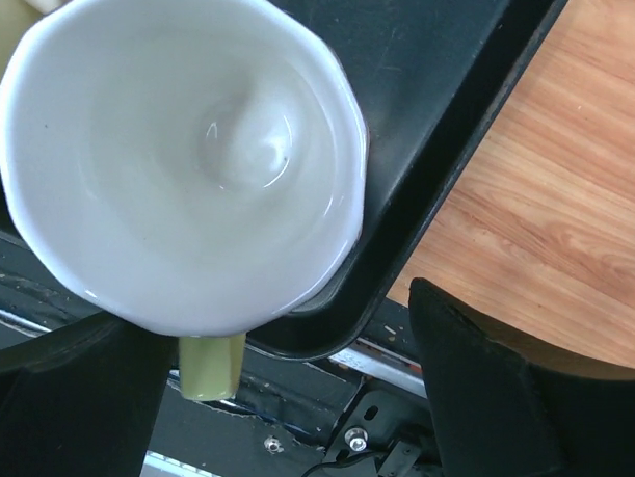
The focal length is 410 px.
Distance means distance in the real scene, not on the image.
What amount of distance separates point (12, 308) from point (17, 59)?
0.185 m

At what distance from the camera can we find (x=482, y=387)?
8.7cm

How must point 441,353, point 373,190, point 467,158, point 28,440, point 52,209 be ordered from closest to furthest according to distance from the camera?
point 28,440 → point 52,209 → point 441,353 → point 467,158 → point 373,190

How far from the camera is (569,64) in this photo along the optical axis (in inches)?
7.59

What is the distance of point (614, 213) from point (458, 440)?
7.08 inches

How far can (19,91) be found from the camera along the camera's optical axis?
3.27 inches

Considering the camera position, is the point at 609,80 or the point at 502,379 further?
the point at 609,80

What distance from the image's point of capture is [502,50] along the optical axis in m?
0.178

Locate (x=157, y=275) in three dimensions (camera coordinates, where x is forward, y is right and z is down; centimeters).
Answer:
(9.4, -3.8, 0.9)

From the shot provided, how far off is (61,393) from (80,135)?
5.6cm

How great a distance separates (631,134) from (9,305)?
33.7 centimetres

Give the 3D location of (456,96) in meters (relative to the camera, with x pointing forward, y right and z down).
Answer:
(0.193, 0.067, -0.068)

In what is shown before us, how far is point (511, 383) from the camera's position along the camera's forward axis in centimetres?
7.4

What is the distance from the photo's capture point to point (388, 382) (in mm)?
243

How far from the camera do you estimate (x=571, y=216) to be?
215 mm

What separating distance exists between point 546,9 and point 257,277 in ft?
0.541

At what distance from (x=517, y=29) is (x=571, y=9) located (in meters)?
0.036

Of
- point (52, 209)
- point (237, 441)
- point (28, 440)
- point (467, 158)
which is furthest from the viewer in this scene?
point (237, 441)

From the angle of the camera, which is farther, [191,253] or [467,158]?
[467,158]

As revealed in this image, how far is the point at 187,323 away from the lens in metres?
0.091

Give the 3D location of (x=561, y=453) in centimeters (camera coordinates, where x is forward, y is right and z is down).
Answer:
(6.2, 3.8, 3.3)

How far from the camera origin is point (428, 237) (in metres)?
0.216

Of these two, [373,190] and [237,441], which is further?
[237,441]
